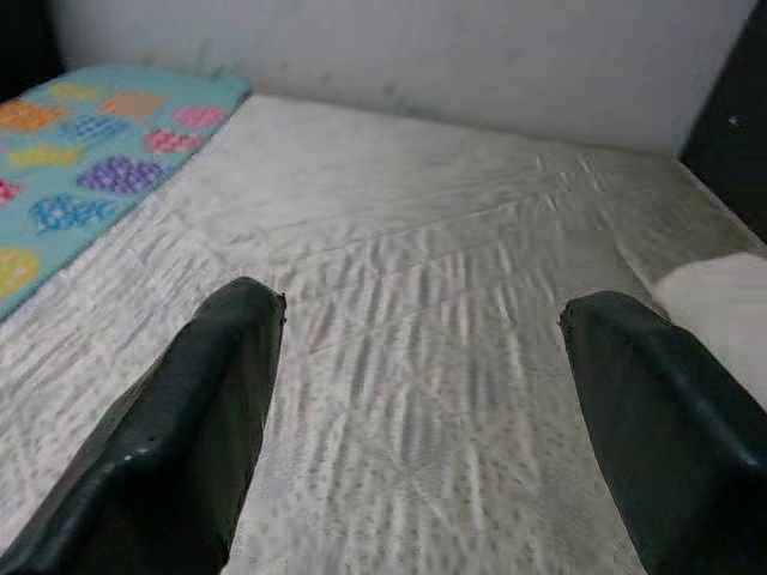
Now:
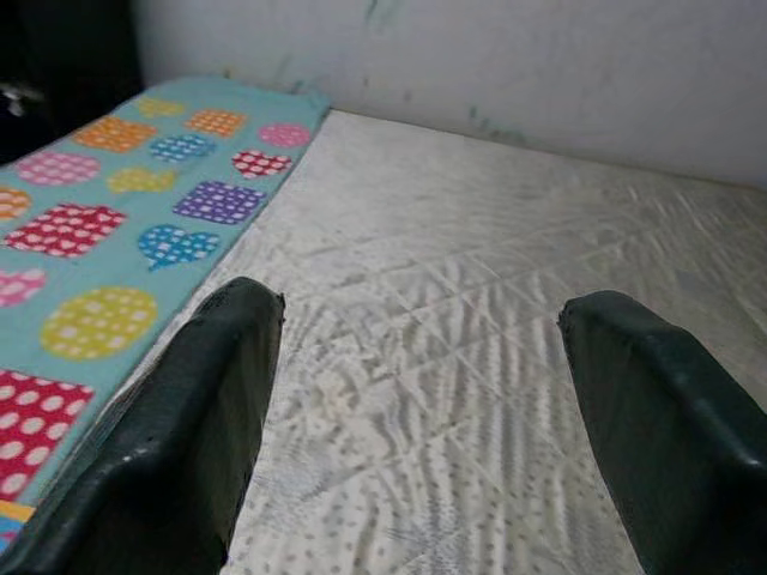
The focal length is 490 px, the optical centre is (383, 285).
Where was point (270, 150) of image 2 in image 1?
[182, 129]
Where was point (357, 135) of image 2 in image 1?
[274, 115]
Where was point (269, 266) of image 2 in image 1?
[161, 228]
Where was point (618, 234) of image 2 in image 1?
[515, 195]
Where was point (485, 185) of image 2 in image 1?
[394, 156]
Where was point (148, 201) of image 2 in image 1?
[47, 175]
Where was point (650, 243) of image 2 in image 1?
[544, 203]
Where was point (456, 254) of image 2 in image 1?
[350, 215]
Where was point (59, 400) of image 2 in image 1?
out of view
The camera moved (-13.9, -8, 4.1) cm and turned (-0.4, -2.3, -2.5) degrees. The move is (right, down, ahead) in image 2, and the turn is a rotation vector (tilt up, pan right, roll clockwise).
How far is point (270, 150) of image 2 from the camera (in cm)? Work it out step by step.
Same point in image 1: (182, 129)
Lens distortion: small
Without the rotation = (182, 129) rotated by (0.4, 2.3, 2.5) degrees = (211, 120)
Disparity in x = 211 − 270 = -59 px
Pixels from centre = 211 − 383 = -172 px
Depth = (focal length × move right − pixels from centre × move ahead) ÷ disparity = (490 × (-13.9) − (-172) × 4.1) ÷ (-59) = (-6811 − (-705.2)) ÷ (-59) = -6105.8 ÷ (-59) = 103.5 cm
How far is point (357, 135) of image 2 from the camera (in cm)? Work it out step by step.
Same point in image 1: (274, 115)
Lens distortion: small
Without the rotation = (274, 115) rotated by (0.4, 2.3, 2.5) degrees = (302, 108)
Disparity in x = 302 − 357 = -55 px
Pixels from centre = 302 − 383 = -81 px
Depth = (focal length × move right − pixels from centre × move ahead) ÷ disparity = (490 × (-13.9) − (-81) × 4.1) ÷ (-55) = (-6811 − (-332.1)) ÷ (-55) = -6478.9 ÷ (-55) = 117.8 cm
